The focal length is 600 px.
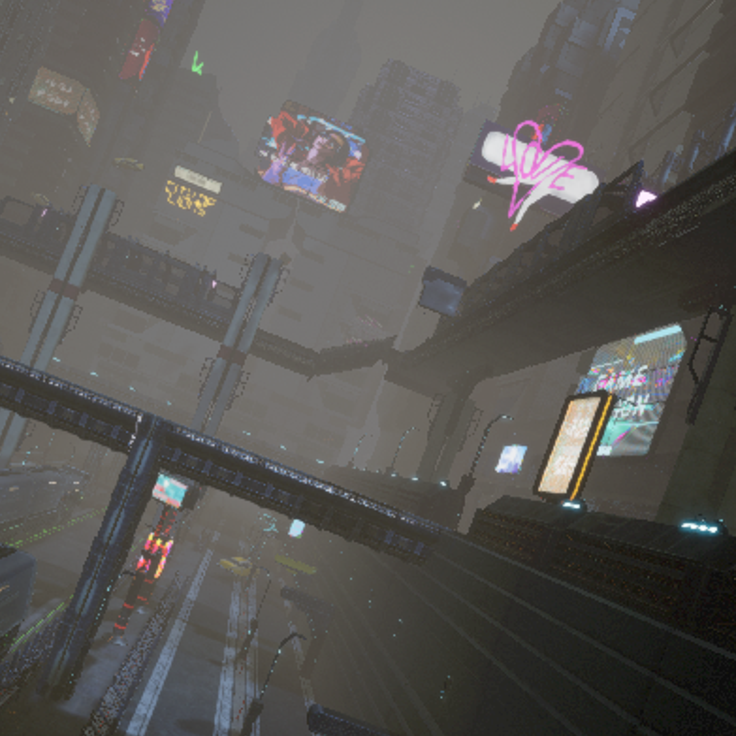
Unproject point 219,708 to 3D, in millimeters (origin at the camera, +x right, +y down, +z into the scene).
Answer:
(-7147, 16442, 26508)

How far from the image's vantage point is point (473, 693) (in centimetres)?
1750

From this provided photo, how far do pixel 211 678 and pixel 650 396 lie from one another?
28225 mm

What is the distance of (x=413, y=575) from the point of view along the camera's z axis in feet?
85.6

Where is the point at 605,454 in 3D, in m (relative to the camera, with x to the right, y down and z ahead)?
(13.43, 5.28, 36.46)

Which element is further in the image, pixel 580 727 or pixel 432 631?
pixel 432 631

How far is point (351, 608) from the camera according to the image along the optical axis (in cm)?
3327

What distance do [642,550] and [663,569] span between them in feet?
3.22

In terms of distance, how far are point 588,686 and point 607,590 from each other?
324 cm

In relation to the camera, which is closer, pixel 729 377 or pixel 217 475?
pixel 729 377

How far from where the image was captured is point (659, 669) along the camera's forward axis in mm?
11760

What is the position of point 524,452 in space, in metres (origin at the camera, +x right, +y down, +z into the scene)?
(14.13, 8.24, 57.59)

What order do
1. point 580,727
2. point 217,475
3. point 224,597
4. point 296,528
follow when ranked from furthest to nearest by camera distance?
point 296,528 > point 224,597 > point 217,475 > point 580,727

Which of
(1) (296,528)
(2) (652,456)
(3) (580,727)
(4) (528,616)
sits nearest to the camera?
(3) (580,727)

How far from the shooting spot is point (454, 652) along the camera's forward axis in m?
19.3

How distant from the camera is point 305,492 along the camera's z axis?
24.1m

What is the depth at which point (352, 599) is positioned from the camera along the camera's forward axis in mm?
34561

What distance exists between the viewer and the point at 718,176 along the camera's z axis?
1883 cm

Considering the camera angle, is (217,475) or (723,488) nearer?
(723,488)

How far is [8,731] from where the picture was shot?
18.1 m

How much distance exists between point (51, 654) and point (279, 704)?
13.4 meters

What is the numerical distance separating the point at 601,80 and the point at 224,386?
2777 inches

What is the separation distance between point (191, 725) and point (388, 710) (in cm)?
893
